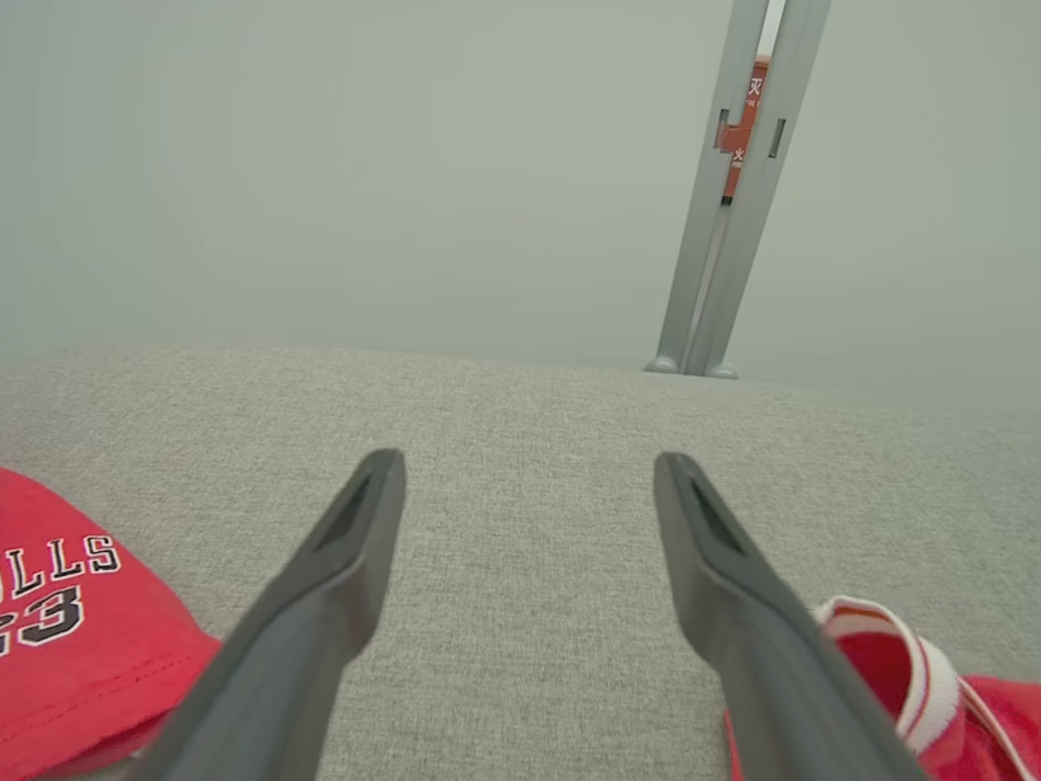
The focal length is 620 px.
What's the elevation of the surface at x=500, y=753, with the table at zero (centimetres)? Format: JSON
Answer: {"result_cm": 0.0}
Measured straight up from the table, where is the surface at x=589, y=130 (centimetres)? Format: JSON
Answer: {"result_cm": 10.3}
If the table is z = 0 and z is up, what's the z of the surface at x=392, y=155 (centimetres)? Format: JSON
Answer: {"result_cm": 6.7}
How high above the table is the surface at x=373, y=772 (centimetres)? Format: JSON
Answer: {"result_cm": 0.0}
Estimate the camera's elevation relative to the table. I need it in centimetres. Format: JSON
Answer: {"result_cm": 17.7}
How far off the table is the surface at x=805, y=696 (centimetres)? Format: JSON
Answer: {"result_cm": 12.1}
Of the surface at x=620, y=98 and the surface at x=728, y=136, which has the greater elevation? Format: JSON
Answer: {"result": "surface at x=620, y=98"}
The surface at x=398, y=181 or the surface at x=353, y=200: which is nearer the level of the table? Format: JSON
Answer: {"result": "surface at x=353, y=200"}
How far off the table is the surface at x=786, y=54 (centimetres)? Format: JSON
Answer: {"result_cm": 18.0}
